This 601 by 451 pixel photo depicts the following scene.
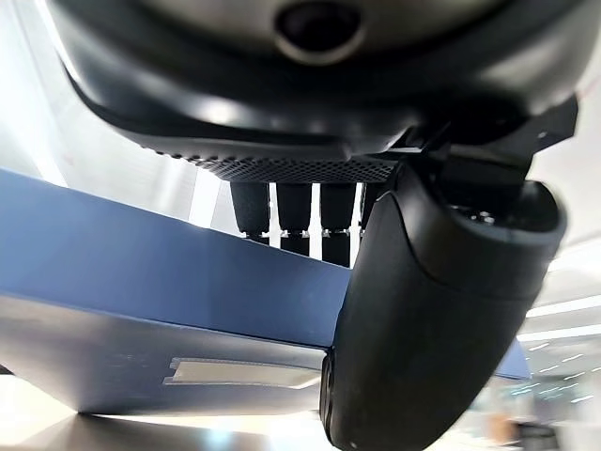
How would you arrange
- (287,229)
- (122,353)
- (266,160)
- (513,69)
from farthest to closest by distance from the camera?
(287,229)
(122,353)
(266,160)
(513,69)

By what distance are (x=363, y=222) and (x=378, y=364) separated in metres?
0.069

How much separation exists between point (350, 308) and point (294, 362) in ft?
0.154

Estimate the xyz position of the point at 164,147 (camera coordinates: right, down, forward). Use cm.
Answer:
(-3.6, -2.1, 6.9)

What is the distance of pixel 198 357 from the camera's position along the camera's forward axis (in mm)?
107

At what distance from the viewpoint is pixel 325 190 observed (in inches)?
5.05

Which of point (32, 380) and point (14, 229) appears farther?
point (32, 380)

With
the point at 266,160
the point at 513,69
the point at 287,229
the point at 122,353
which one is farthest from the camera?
the point at 287,229

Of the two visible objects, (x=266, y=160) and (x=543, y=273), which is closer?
(x=543, y=273)

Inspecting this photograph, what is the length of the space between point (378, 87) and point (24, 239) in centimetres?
9.9

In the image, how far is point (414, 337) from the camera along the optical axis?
64mm

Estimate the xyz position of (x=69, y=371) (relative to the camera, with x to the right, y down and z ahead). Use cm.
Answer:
(-11.4, 6.3, 13.3)

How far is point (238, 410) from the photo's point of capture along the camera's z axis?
22.9 cm

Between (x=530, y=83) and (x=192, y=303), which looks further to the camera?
(x=192, y=303)

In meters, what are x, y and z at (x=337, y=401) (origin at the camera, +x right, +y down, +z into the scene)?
(0.007, 0.051, 0.089)

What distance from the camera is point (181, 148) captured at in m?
0.068

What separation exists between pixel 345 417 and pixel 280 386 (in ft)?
0.239

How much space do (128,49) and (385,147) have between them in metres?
0.050

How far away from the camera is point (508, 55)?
0.045 m

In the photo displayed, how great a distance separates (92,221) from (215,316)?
4.6 cm

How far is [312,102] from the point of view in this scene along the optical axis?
5.3 cm

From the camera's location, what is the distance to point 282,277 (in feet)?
0.345

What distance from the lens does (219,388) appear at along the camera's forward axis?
0.494ft
